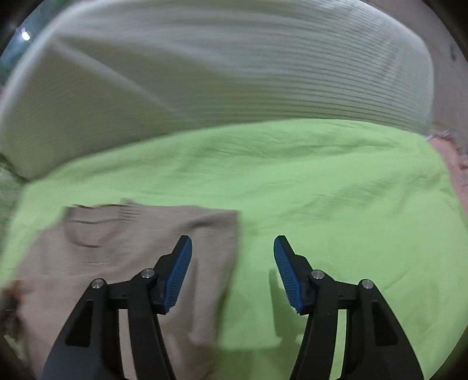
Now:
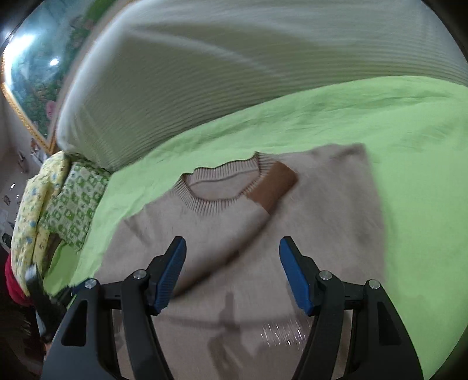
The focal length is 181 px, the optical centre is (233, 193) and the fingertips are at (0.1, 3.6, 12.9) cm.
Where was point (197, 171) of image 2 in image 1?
[77, 208]
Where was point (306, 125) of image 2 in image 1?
[187, 173]
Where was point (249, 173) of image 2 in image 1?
[114, 222]
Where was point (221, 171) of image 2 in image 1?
[96, 213]
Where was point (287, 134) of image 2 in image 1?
[162, 181]
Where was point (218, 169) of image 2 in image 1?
[94, 210]
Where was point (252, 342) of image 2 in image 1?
out of view
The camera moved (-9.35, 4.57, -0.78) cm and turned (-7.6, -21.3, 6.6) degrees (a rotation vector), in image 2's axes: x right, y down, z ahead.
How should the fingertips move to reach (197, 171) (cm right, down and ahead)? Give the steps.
Match in image 1: (77, 208)
Lens distortion: too large to triangulate
Depth by eye: about 31.2 cm
Right of the camera = (x - centre x) * depth / focal length = (197 - 233) * 31.2 / 181 = -6.2 cm
Down from the camera = (y - centre y) * depth / focal length = (171 - 193) * 31.2 / 181 = -3.8 cm
Offset = (right, down, depth) - fingertips = (-6.2, -3.8, 31.2) - (0.1, 3.6, 12.9) = (-6.3, -7.4, 18.3) cm
If I closed now, would that point be between the fingertips? no
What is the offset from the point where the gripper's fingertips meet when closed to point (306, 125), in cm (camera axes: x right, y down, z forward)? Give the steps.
Match in image 1: (187, 173)
Lens distortion: too large to triangulate
Depth by eye: about 29.1 cm
Right of the camera: about 13.4 cm
Down from the camera: about -12.4 cm
Offset = (right, down, depth) - fingertips = (13.4, -12.4, 29.1) - (0.1, 3.6, 12.9) = (13.3, -16.0, 16.2) cm
If I closed now, would that point be between the fingertips? no
